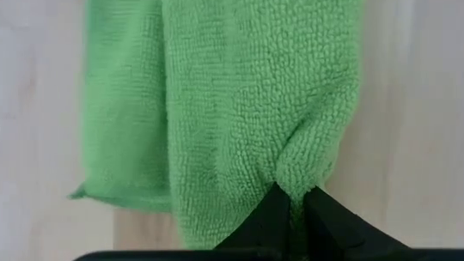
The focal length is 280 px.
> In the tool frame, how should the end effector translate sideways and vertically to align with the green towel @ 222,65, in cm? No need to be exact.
3 cm left / 5 cm up.
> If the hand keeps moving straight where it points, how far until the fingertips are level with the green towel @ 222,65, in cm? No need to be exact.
2 cm forward.
